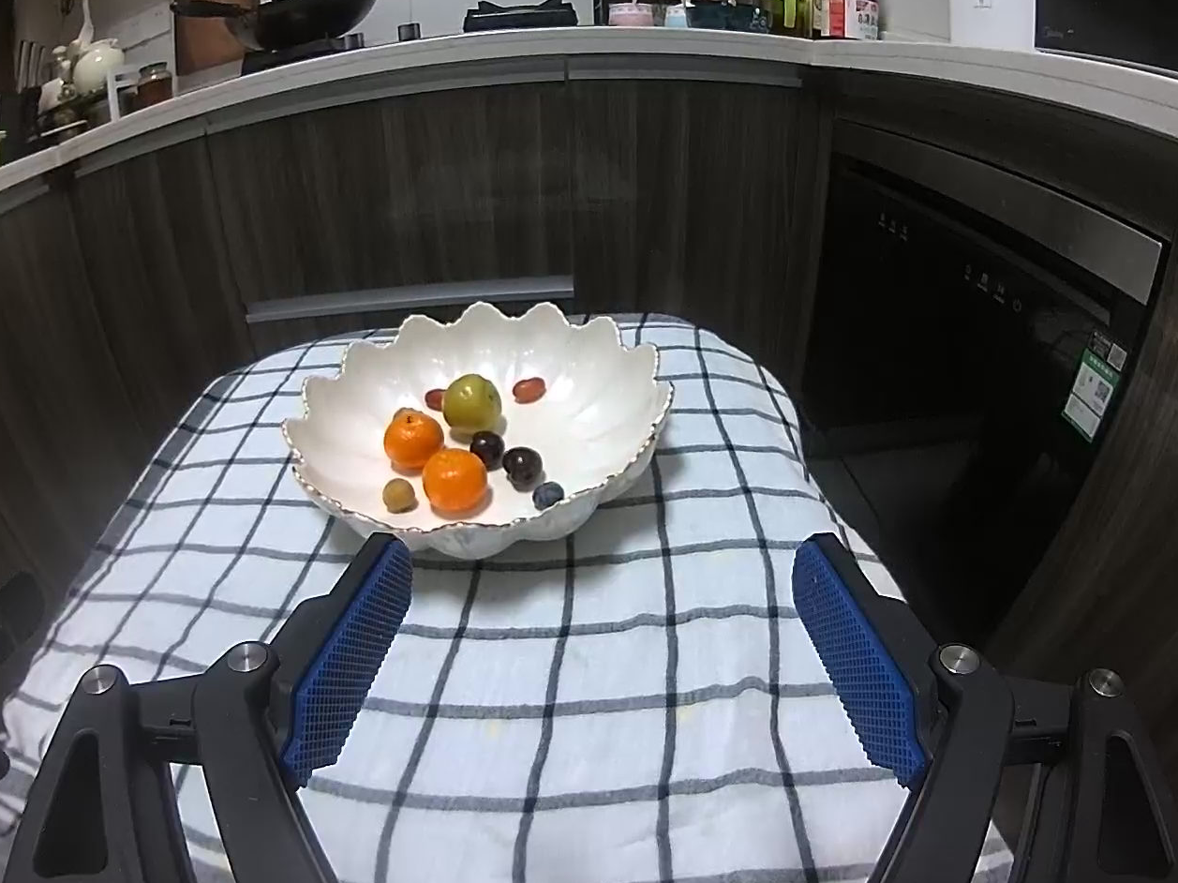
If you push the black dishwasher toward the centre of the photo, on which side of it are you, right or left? Right.
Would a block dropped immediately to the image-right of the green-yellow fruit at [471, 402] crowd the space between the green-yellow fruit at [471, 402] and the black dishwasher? Yes.
